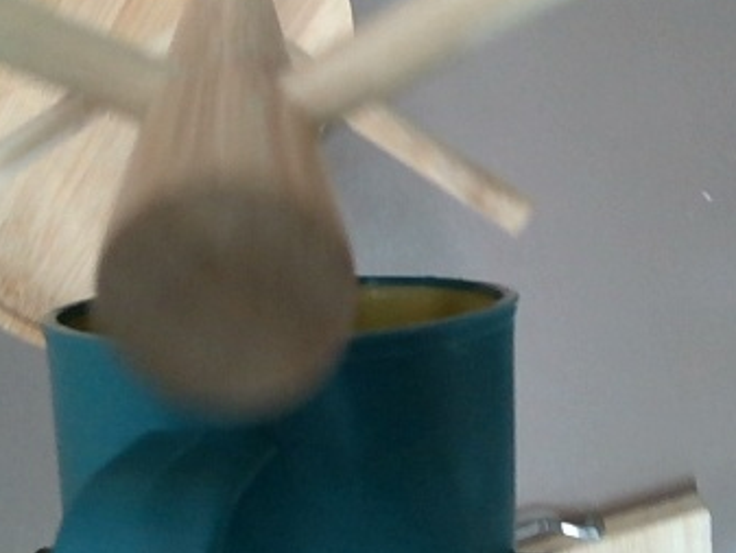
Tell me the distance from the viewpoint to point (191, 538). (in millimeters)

94 millimeters

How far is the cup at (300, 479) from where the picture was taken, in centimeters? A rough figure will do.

11 centimeters

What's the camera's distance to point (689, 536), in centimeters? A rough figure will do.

49 centimeters

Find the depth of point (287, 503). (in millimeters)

111 millimeters

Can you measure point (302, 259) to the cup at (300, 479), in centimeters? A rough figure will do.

5 centimeters

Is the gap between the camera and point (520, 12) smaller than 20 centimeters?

yes

